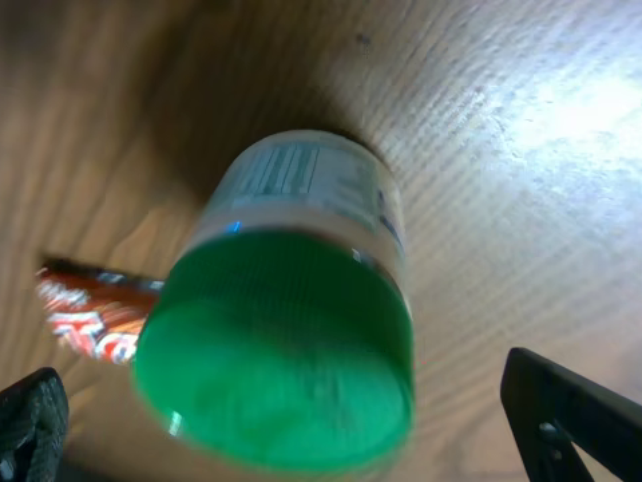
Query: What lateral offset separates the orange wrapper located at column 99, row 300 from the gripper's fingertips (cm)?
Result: Left 8.1 centimetres.
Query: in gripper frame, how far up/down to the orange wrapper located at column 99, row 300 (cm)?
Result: Down 3.8 centimetres.
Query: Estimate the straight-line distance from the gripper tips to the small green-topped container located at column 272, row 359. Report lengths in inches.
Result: 0.4 inches.
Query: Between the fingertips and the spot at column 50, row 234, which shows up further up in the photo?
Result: The spot at column 50, row 234.
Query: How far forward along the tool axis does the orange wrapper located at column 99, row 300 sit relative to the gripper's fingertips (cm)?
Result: 9.8 centimetres.
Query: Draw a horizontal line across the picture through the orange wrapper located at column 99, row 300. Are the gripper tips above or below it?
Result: Below.
